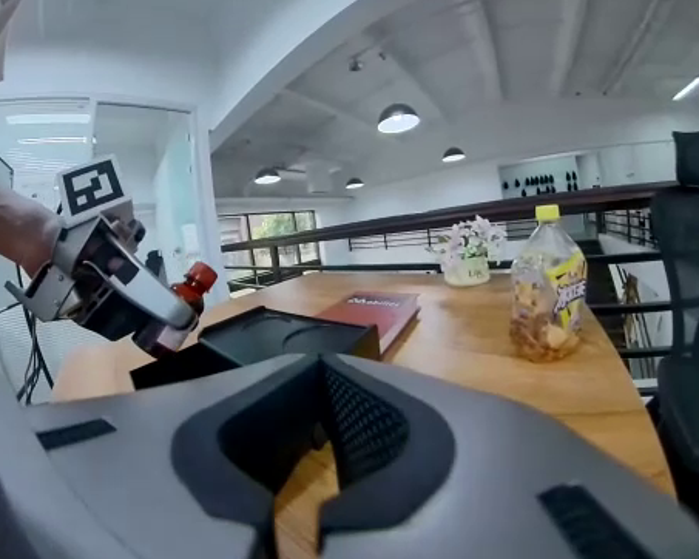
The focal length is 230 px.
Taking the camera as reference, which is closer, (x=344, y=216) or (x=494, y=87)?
(x=494, y=87)

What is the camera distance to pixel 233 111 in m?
1.576

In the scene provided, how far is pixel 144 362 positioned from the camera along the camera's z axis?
37.2cm

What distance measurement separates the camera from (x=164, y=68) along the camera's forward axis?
1246 millimetres

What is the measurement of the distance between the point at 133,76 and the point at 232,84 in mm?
963

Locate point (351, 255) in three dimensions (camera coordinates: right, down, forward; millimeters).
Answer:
(59, -799, 7839)

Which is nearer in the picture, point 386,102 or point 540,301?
point 540,301

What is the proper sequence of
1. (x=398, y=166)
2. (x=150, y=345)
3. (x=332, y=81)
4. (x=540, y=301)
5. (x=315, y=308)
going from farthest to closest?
(x=398, y=166) > (x=332, y=81) > (x=315, y=308) > (x=540, y=301) > (x=150, y=345)

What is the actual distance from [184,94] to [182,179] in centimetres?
87.6

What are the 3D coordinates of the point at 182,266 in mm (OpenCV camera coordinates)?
(-1998, -102, 2413)

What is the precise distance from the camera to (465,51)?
2.426 m

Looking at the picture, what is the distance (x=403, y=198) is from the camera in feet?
20.995

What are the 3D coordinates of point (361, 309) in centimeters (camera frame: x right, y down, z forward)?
(2.6, 6.3, 49.0)

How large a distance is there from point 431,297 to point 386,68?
12.769 ft

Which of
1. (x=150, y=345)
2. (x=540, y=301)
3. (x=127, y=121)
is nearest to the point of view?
(x=150, y=345)

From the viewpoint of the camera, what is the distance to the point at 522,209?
696 millimetres

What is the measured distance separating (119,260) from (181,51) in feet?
9.518

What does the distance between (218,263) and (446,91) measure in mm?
5004

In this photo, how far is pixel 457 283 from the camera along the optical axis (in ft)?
2.099

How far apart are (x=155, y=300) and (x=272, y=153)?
5.552 m

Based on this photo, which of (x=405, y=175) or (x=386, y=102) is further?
(x=405, y=175)

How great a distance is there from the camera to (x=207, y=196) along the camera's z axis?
1.858 meters

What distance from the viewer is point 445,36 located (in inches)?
83.66
